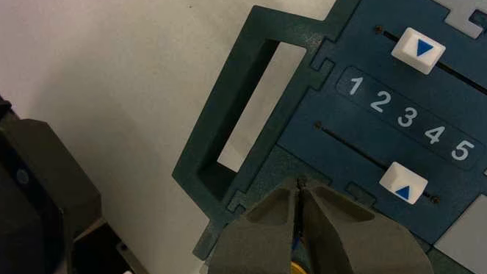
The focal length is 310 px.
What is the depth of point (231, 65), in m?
0.173
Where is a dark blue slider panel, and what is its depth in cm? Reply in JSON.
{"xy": [477, 65], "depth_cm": 14.0}
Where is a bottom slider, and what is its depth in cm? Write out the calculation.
Location: (402, 182)
Endpoints: (396, 195), (411, 170)
Size in pixels = sqrt((411 - 396)^2 + (195 - 170)^2) = 29 px
Actual size ≈ 1.4 cm
Distance from the camera = focal length * actual size / size in pixels = 310 * 1.4 / 29 = 15.0 cm
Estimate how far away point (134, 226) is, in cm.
33.3
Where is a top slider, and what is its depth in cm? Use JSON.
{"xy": [420, 50], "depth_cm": 13.2}
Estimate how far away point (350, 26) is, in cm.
15.1
